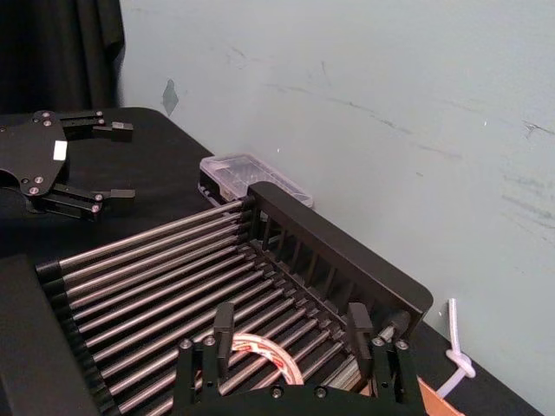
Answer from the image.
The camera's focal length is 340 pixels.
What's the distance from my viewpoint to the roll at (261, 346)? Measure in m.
0.286 m
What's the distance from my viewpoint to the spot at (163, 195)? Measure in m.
0.489 m
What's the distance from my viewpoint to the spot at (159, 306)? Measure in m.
0.316 m
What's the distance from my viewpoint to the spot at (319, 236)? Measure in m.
0.320 m
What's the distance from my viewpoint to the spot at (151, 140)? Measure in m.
0.636 m
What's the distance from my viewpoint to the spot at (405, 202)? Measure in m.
0.364 m
